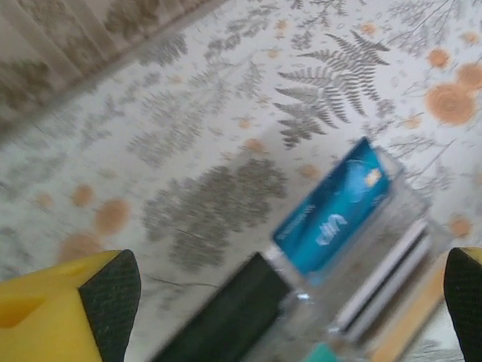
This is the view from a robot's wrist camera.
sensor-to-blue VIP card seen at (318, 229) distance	23.6 cm
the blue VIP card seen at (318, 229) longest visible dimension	8.4 cm
